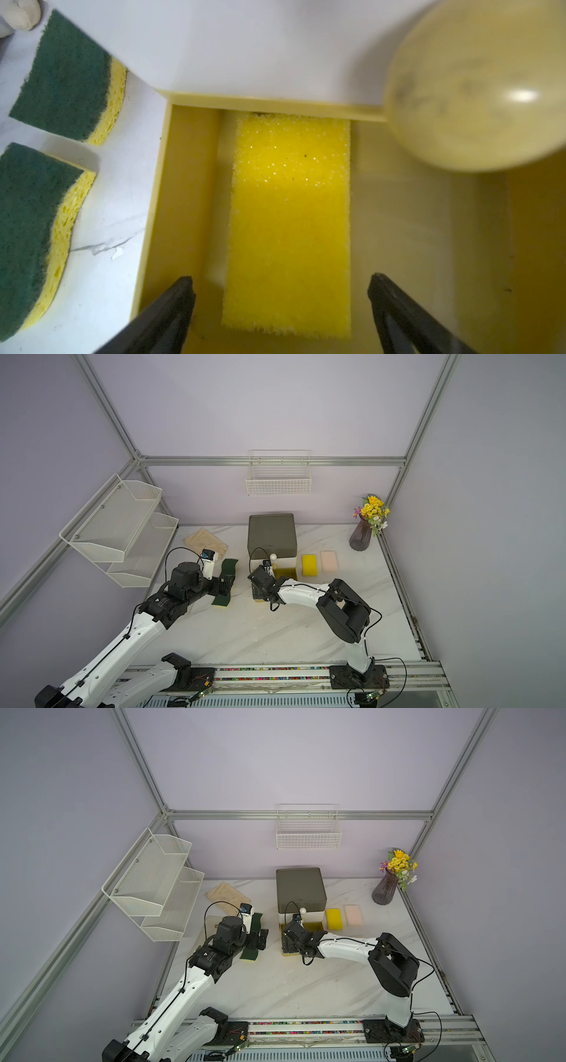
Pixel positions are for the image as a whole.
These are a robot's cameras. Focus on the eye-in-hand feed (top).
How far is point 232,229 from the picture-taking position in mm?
116

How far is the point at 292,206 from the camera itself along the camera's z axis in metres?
0.11

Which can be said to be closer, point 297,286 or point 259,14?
point 259,14

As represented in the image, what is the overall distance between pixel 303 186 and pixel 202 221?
0.07m

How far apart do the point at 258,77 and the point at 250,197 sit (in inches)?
2.68

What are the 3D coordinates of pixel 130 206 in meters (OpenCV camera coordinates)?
(-0.116, 0.024, 0.153)

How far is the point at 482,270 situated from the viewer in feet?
0.39

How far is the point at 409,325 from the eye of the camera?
6.8 cm

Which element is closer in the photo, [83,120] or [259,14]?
[259,14]

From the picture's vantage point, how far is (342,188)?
114 mm

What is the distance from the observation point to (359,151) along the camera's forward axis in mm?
137

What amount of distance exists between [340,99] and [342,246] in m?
0.07

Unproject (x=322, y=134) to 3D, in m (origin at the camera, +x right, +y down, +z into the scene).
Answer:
(0.026, -0.022, 0.119)

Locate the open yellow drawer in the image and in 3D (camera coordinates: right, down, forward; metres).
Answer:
(180, 184), at (-0.052, 0.005, 0.104)

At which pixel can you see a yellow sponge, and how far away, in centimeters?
(291, 220), 11.3 centimeters

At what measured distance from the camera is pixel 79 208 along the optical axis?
0.16m

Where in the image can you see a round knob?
[477, 86]

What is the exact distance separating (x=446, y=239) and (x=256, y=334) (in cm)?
13.3

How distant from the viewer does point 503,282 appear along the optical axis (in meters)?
0.12
